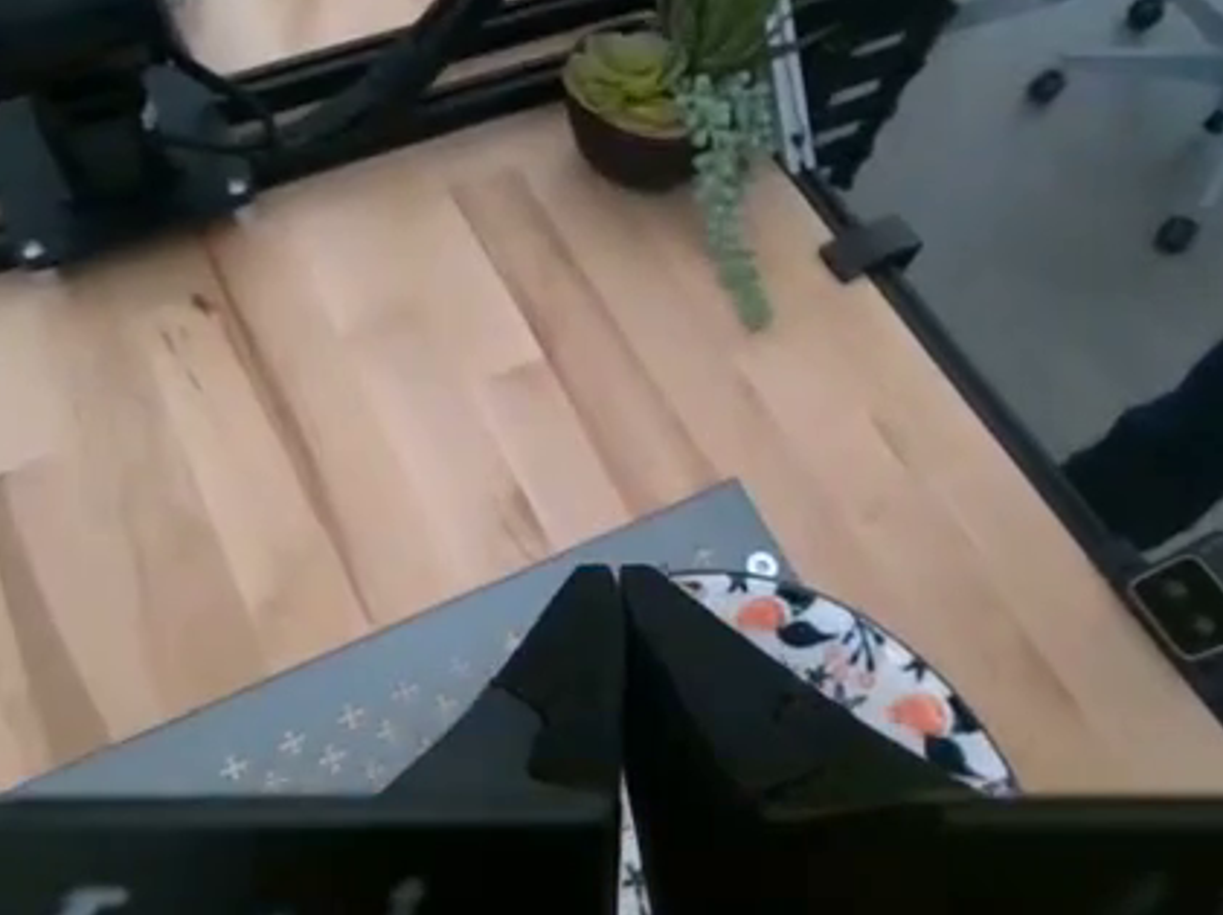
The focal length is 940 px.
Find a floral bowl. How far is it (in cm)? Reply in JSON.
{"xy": [864, 675], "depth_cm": 20.2}
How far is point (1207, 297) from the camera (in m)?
1.662
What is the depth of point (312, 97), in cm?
55.2
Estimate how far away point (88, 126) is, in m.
0.442
